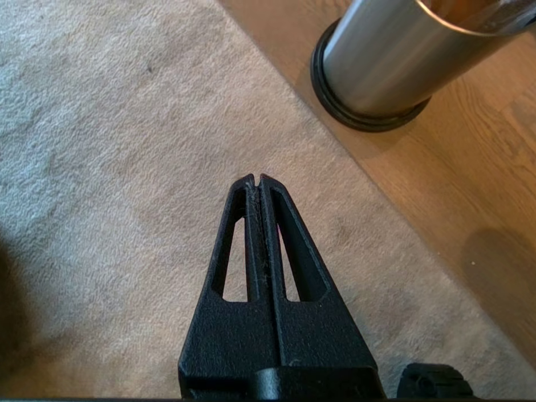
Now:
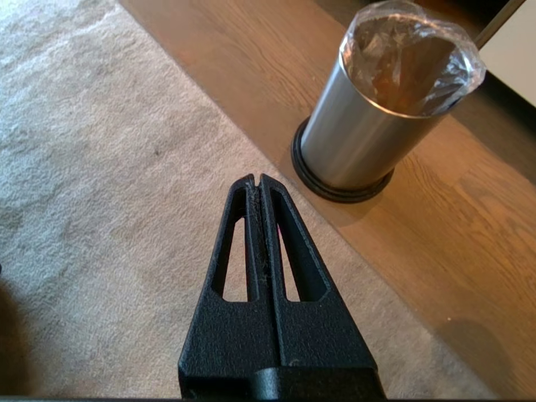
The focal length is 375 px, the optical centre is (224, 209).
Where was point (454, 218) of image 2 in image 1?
[496, 150]
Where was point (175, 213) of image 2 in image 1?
[174, 144]
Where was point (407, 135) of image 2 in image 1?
[463, 56]
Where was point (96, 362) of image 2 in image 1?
[95, 305]
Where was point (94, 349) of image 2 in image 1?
[92, 293]
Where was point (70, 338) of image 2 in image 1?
[67, 281]
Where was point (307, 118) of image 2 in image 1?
[333, 24]
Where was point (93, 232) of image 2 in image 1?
[81, 167]
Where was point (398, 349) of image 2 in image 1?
[414, 294]
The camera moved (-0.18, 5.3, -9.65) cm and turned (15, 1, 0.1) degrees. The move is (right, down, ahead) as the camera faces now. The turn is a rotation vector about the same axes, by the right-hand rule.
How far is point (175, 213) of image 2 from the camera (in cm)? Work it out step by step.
In image 1: (174, 144)
Lens distortion: small
Without the rotation = (174, 144) rotated by (-15, -1, -0.1) degrees = (168, 243)
Disparity in y = 243 - 213 = 30 px
Pixels from centre = 243 - 209 = 34 px
Depth = (focal length * move down - pixels from centre * move ahead) / disparity = (375 * 5.3 - 34 * (-9.65)) / 30 = (1987.5 - (-328.1)) / 30 = 2315.6 / 30 = 77.2 cm
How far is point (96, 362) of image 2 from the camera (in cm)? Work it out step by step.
In image 1: (95, 305)
Lens distortion: small
Without the rotation = (95, 305) rotated by (-15, -1, -0.1) degrees = (73, 421)
Disparity in y = 421 - 362 = 59 px
Pixels from centre = 421 - 209 = 212 px
Depth = (focal length * move down - pixels from centre * move ahead) / disparity = (375 * 5.3 - 212 * (-9.65)) / 59 = (1987.5 - (-2045.8)) / 59 = 4033.3 / 59 = 68.4 cm
